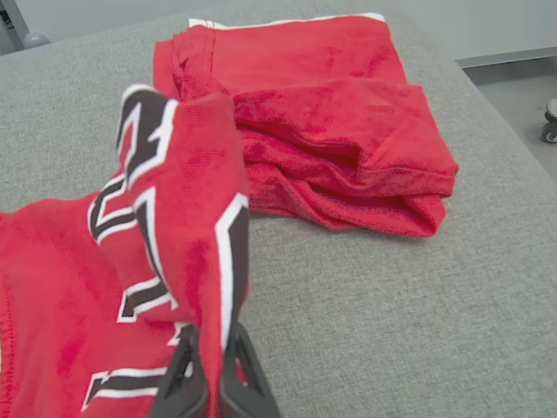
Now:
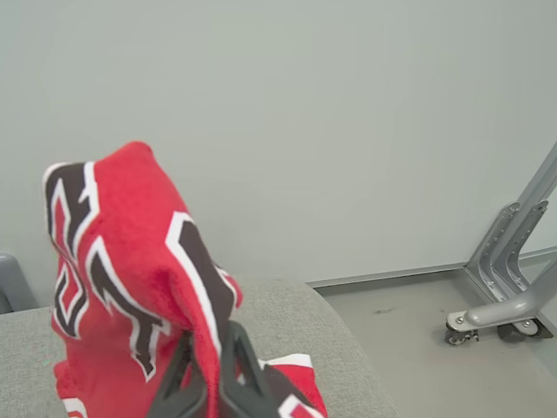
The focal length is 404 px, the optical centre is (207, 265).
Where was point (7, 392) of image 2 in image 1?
[52, 97]
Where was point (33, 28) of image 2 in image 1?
out of view
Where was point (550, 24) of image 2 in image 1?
out of view
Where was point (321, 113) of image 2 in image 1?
out of view
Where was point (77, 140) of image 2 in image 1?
out of view
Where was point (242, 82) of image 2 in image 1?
out of view
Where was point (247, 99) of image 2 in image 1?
out of view
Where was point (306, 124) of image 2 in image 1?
out of view
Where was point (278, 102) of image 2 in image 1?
out of view
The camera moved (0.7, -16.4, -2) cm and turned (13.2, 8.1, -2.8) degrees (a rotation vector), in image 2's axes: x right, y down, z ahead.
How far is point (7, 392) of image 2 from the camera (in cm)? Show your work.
Same point in image 1: (52, 97)
Lens distortion: small
Corrected for the turn = (52, 97) rotated by (-13.2, -8.1, 2.8) degrees = (2, 183)
Disparity in y = 183 - 392 = -209 px
Pixels from centre = 183 - 265 = -82 px
Depth = (focal length · move down - pixels from centre · move ahead) / disparity = (404 · (-16.4) - (-82) · (-2)) / (-209) = (-6625.6 - 164) / (-209) = -6789.6 / (-209) = 32.5 cm
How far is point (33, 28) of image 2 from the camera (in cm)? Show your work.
Same point in image 1: out of view, so can't triangulate
Estimated depth ≈ 43.1 cm
